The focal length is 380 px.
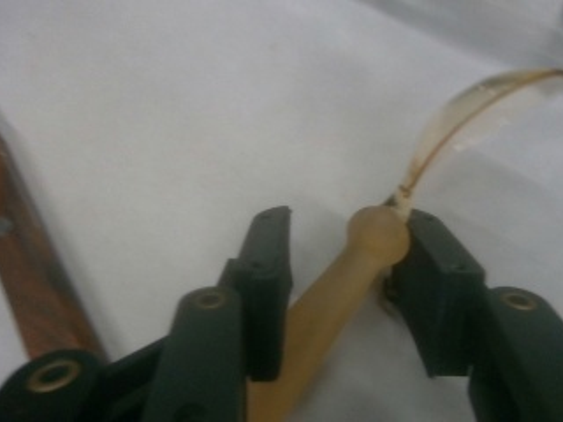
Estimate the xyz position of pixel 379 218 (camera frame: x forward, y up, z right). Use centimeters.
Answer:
(8.0, -0.2, 2.1)

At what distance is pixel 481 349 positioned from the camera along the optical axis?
0.205ft

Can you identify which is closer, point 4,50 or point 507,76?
point 507,76

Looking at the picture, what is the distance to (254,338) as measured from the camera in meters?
0.069

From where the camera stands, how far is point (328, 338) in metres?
0.075

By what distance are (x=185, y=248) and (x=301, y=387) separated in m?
0.061

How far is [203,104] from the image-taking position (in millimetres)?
132

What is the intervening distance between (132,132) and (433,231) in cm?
10.3

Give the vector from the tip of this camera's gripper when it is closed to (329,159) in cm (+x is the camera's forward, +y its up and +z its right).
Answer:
(0.9, 2.3, -0.2)

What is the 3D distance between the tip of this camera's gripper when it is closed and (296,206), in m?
0.016

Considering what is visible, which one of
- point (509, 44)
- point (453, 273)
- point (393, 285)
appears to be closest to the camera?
point (453, 273)

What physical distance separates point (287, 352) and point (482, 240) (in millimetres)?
70

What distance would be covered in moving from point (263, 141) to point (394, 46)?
2.20 inches

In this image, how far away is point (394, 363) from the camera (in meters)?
0.103

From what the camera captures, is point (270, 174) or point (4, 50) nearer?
point (270, 174)

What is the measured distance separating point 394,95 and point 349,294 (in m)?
0.075

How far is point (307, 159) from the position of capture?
12.2 centimetres

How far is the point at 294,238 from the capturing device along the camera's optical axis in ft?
0.379

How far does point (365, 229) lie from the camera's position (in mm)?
80

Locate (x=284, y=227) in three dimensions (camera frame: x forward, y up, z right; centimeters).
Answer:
(8.5, -0.4, 0.1)

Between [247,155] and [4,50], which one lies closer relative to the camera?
[247,155]

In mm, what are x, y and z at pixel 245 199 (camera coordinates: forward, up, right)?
(121, 4, -11)

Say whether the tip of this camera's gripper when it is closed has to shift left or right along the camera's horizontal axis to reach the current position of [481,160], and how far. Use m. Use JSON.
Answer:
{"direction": "right", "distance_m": 0.045}

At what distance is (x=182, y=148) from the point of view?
12.9 centimetres

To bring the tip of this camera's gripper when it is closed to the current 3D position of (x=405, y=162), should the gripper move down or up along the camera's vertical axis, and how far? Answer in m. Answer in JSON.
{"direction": "up", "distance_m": 0.022}

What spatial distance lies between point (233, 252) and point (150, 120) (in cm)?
5.5

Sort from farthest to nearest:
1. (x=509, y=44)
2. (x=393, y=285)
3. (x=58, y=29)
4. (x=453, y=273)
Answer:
1. (x=58, y=29)
2. (x=509, y=44)
3. (x=393, y=285)
4. (x=453, y=273)
